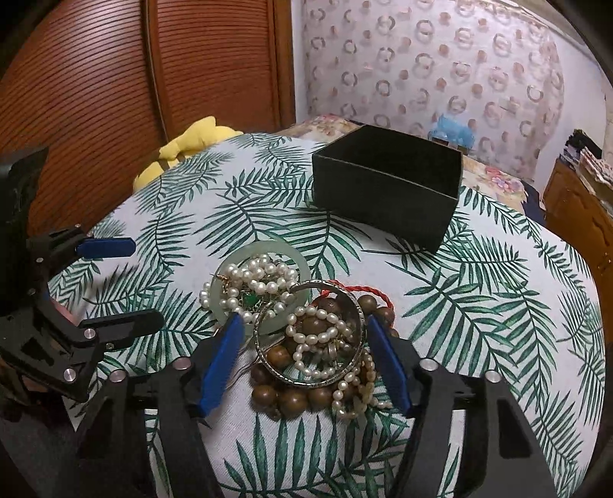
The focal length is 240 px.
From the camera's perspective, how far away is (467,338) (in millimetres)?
130

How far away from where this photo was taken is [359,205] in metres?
0.20

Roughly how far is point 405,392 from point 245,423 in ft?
0.31

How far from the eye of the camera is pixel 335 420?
0.11 meters

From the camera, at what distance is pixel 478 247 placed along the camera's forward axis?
186mm

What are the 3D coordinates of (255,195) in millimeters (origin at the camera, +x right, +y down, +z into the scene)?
(-56, -71, 257)

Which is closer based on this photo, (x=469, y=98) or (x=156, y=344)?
(x=156, y=344)

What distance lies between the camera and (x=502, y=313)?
13.7 cm

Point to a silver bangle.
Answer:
(302,381)

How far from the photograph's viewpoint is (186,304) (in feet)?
0.54

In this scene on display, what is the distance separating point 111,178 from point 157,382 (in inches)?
37.32

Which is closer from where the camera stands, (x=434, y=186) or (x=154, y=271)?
(x=154, y=271)

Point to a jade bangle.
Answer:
(264, 248)

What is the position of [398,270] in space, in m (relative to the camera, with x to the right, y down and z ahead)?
(0.073, 0.010, 0.175)

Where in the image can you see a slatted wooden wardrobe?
(96,95)

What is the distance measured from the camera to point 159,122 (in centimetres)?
70.4

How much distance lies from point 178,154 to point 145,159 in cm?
30.2

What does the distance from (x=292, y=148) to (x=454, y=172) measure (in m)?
0.24

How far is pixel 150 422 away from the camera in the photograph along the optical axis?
3.97 inches

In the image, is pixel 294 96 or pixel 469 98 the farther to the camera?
pixel 294 96

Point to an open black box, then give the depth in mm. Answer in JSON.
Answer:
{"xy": [382, 199], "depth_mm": 182}
